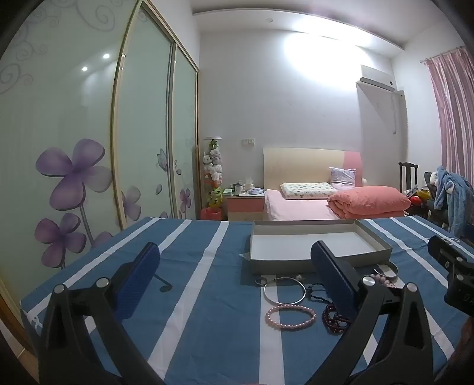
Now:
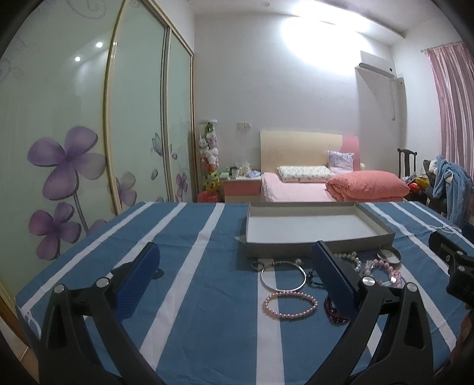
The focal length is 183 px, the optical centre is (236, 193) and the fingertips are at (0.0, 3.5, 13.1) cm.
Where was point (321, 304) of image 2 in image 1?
[320, 316]
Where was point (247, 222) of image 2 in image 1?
[251, 240]
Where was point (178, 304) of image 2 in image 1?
[187, 315]
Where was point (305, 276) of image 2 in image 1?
[305, 291]
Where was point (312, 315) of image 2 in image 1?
[311, 326]
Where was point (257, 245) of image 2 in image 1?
[260, 262]
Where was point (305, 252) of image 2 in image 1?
[305, 268]
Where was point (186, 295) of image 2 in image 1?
[194, 307]
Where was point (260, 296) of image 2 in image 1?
[263, 309]
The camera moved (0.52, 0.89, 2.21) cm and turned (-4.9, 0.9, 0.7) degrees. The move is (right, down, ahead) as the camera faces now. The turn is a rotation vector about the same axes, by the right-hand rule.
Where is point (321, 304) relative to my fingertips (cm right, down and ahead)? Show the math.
Match in image 1: (320, 316)
Lens distortion: too large to triangulate
Depth ~ 19.0 cm
Right of the camera ~ 11.4 cm
Down from the camera ~ 14.9 cm
Offset = (right, down, depth) - fingertips = (11.4, 14.9, 19.0) - (0.0, 3.5, 13.1) = (11.4, 11.4, 5.9) cm
Between the fingers? no
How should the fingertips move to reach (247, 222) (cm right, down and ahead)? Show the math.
Match in image 1: (251, 240)
Lens distortion: small
Corrected for the turn = (251, 240) rotated by (4.9, -0.9, -0.7) degrees = (248, 223)
Shift in x = 248 - 247 = 1 px, too small to triangulate
Depth ~ 37.7 cm
Right of the camera ~ 2.3 cm
Down from the camera ~ 6.2 cm
Offset = (right, down, depth) - fingertips = (2.3, 6.2, 37.7) - (0.0, 3.5, 13.1) = (2.3, 2.7, 24.6) cm
Between the fingers? no
